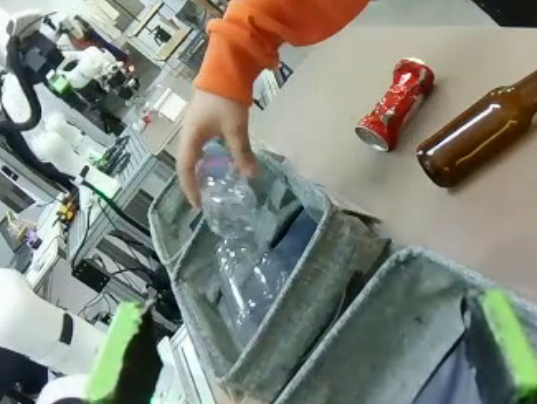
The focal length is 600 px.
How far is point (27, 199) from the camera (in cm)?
327.3
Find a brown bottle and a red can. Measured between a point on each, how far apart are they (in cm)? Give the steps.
Brown bottle: at (501, 116), depth ≈ 56.3 cm
Red can: at (412, 76), depth ≈ 76.1 cm
Gap across the image ≈ 7.9 cm
Depth gap = 76.1 - 56.3 = 19.8 cm
Distance = √(gap across the image² + depth gap²) = √(7.9² + 19.8²) = 21.3 cm
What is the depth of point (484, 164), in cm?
59.7
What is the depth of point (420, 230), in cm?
61.2
